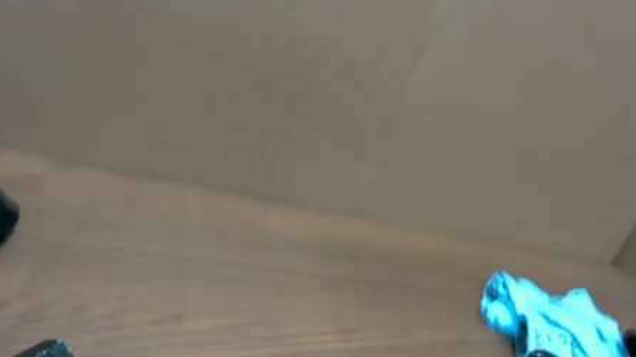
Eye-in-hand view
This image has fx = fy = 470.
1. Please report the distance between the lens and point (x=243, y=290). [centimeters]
49 cm
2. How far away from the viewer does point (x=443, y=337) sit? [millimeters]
549 mm
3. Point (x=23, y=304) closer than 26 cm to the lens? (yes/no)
No
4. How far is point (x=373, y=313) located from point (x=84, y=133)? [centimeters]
41 cm
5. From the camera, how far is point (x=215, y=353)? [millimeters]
396 mm
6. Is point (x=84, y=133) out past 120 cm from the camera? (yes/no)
No
